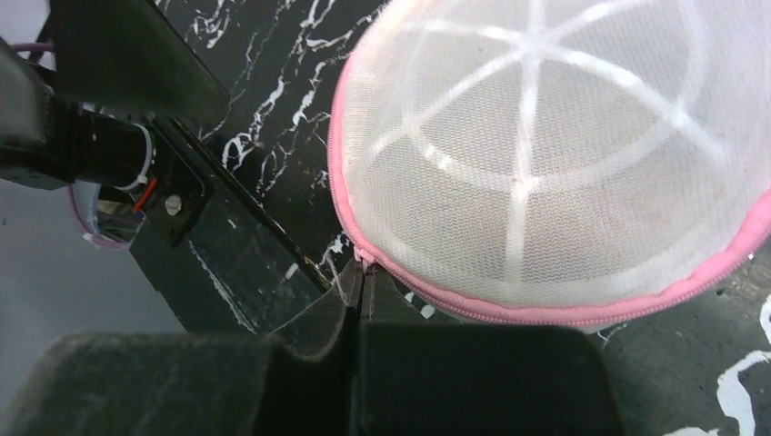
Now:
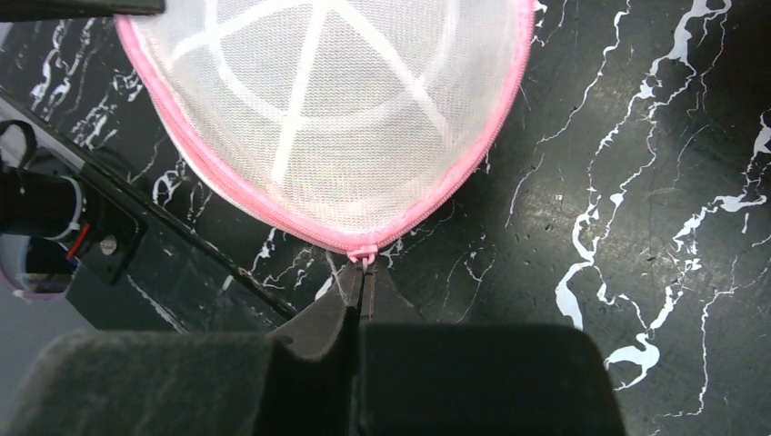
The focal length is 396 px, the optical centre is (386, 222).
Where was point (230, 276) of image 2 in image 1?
[295, 264]
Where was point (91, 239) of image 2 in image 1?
[157, 194]
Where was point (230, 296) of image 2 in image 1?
[292, 287]
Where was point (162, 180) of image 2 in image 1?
[233, 142]
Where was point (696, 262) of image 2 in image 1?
out of view
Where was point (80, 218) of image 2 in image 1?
[148, 171]
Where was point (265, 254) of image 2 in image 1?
[338, 249]
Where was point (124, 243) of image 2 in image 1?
[188, 206]
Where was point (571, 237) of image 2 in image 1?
[758, 314]
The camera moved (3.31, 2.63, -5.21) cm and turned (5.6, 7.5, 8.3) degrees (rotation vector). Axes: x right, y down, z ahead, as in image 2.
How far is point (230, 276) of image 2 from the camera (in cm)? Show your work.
In image 1: (295, 264)
Lens distortion: small
Corrected for the turn = (295, 264) rotated by (-5.6, -7.5, -8.3) degrees = (247, 323)
Disparity in y = 323 − 276 = 47 px
Pixels from centre = 323 − 222 = 101 px
Depth = (focal length × move down − pixels from centre × move ahead) / disparity = (396 × 2.63 − 101 × (-5.21)) / 47 = (1041.48 − (-526.21)) / 47 = 1567.69 / 47 = 33.4 cm
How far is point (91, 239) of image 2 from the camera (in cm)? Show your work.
In image 1: (157, 194)
Lens distortion: small
Corrected for the turn = (157, 194) rotated by (-5.6, -7.5, -8.3) degrees = (82, 272)
Disparity in y = 272 − 239 = 33 px
Pixels from centre = 272 − 222 = 50 px
Depth = (focal length × move down − pixels from centre × move ahead) / disparity = (396 × 2.63 − 50 × (-5.21)) / 33 = (1041.48 − (-260.5)) / 33 = 1301.98 / 33 = 39.5 cm
